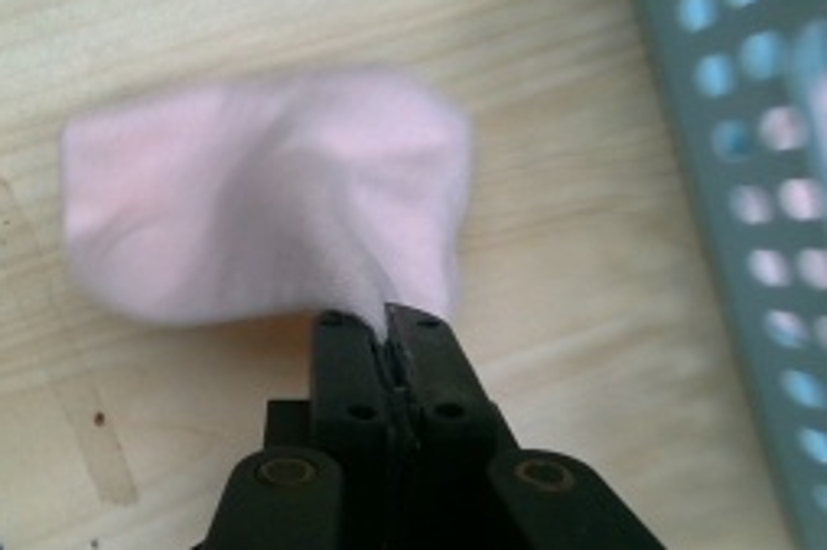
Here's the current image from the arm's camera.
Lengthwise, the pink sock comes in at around 9.4 centimetres.
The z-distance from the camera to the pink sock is 15.2 centimetres.
